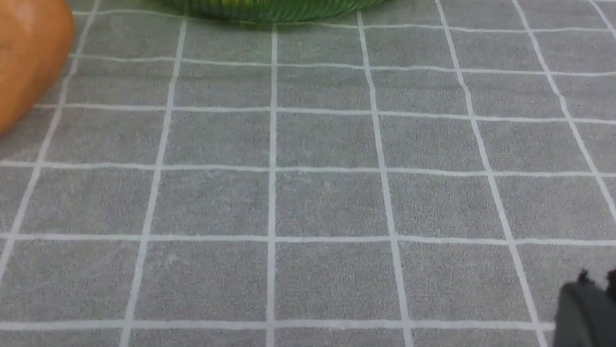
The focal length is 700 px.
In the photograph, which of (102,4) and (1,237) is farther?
(102,4)

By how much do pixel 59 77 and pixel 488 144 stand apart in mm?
206

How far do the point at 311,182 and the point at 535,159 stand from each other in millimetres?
106

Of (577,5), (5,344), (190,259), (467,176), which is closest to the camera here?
(5,344)

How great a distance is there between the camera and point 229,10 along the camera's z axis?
363mm

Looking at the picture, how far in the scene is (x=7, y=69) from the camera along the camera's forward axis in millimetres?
281

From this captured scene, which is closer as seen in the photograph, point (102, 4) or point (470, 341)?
point (470, 341)

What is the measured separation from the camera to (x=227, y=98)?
0.336m

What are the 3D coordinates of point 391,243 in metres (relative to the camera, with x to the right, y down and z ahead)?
(0.033, 0.028, 0.280)

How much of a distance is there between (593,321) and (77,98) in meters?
0.277

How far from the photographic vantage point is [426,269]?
10.72 inches

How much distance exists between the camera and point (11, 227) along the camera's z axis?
10.72 inches

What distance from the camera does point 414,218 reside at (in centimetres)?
29.0

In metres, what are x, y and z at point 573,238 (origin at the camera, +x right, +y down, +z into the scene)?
(0.109, 0.027, 0.289)

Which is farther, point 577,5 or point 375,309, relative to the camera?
point 577,5

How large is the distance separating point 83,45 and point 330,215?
16.4 centimetres

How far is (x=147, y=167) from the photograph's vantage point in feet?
0.984

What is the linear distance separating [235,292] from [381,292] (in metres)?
0.054

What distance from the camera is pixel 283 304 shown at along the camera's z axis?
25.6cm

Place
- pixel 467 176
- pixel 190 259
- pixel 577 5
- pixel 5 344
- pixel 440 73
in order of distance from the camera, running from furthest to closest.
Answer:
pixel 577 5, pixel 440 73, pixel 467 176, pixel 190 259, pixel 5 344

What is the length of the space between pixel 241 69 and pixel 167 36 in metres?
0.047

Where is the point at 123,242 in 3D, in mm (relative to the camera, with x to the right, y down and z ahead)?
(-71, 26, 271)

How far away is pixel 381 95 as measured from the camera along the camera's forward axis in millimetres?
346
